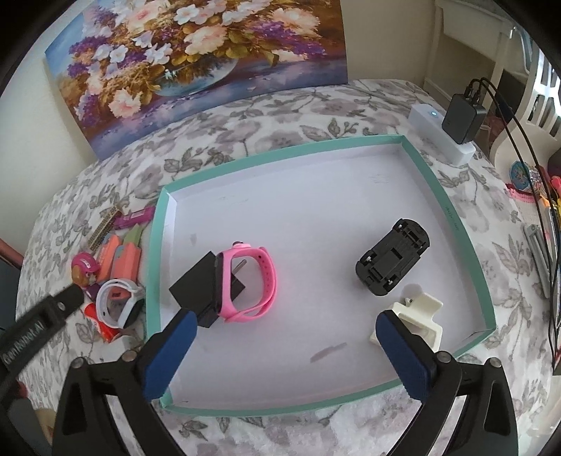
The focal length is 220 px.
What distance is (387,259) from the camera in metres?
0.151

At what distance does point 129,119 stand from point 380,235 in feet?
1.670

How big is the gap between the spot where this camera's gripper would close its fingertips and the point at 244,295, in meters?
0.066

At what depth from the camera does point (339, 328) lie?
162 millimetres

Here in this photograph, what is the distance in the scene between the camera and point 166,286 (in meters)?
0.192

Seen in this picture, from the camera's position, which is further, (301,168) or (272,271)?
(301,168)

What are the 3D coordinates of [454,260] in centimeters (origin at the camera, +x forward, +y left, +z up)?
(16.6, -17.1, -1.3)

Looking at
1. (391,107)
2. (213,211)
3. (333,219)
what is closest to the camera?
(333,219)

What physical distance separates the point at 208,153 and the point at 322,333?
10.65 inches

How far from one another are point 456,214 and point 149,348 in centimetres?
24.8

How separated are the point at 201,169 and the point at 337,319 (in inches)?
9.78

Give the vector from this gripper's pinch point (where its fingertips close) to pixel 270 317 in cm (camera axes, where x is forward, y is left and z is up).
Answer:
(4.4, 1.2, -2.2)

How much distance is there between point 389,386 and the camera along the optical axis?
11.9 centimetres

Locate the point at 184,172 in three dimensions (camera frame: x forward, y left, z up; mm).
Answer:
(267, 140, 105)

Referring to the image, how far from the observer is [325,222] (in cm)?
20.2

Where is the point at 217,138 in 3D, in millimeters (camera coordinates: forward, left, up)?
(288, 102, 167)

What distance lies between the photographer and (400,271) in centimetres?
14.8

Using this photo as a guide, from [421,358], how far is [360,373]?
0.332 feet

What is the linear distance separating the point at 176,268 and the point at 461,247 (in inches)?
11.35

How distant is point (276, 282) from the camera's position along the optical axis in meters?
0.172

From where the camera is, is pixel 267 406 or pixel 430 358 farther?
pixel 267 406

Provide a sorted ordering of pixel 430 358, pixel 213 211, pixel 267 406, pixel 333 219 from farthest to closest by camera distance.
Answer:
pixel 213 211 → pixel 333 219 → pixel 267 406 → pixel 430 358

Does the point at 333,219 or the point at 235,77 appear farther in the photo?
the point at 235,77

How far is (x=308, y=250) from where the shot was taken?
0.193m

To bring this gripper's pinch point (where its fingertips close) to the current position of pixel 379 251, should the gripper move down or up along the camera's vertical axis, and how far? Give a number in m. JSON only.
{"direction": "up", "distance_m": 0.033}

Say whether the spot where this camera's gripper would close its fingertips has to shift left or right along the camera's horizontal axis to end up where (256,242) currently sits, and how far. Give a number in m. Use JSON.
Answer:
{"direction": "left", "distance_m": 0.027}

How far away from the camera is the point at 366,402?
0.438ft
